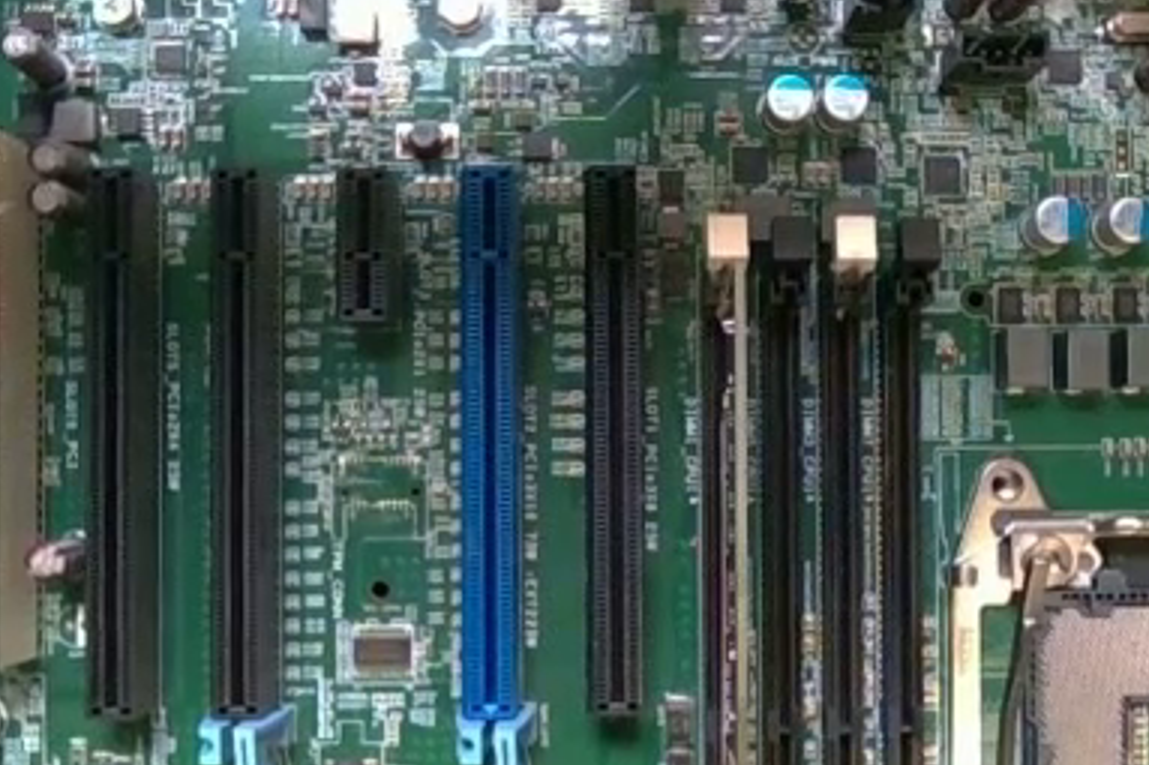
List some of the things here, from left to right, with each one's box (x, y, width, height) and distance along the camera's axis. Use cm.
1. cylindrical capacitor: [0, 27, 72, 63], 19.0 cm
2. black expansion slot: [84, 171, 81, 552], 19.5 cm
3. black expansion slot: [210, 171, 72, 546], 19.5 cm
4. black expansion slot: [585, 165, 60, 555], 19.8 cm

